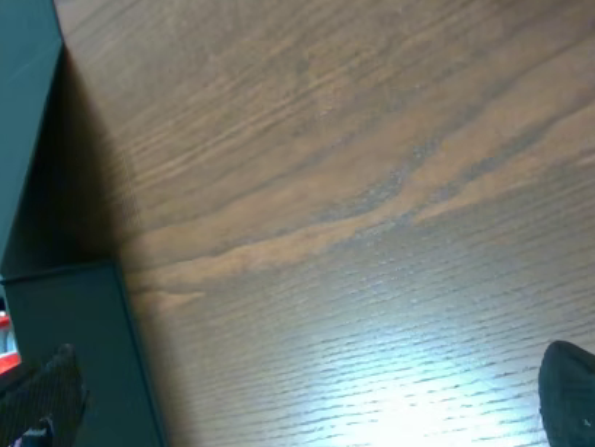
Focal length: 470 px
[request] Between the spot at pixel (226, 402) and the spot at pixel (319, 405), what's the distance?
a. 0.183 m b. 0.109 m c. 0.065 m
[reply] c. 0.065 m
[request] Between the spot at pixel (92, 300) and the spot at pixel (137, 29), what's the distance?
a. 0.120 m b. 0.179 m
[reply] b. 0.179 m
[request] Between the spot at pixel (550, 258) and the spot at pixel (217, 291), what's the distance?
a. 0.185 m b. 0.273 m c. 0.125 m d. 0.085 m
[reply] a. 0.185 m
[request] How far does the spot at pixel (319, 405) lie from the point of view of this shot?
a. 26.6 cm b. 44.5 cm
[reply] a. 26.6 cm
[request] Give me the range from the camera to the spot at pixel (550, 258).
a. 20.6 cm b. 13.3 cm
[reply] a. 20.6 cm
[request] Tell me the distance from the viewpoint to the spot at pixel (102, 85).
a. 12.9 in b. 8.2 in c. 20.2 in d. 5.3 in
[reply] a. 12.9 in
